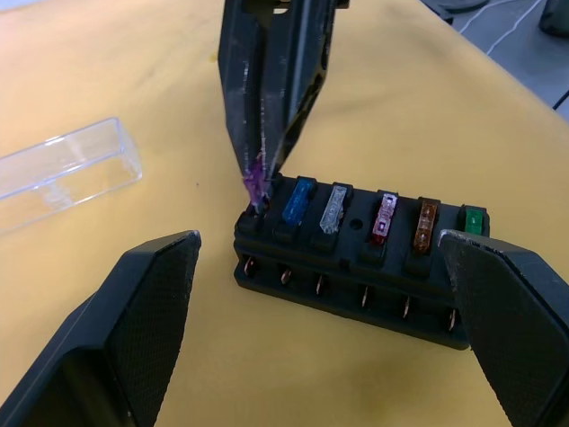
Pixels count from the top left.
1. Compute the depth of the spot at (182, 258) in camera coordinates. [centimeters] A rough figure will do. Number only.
9
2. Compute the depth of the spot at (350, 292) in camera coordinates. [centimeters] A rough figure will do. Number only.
14
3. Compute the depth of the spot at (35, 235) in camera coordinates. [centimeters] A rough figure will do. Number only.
19
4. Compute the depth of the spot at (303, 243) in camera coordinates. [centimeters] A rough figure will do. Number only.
13
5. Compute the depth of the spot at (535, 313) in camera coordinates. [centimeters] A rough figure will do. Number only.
6
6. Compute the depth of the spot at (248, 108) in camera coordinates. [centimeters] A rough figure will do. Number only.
11
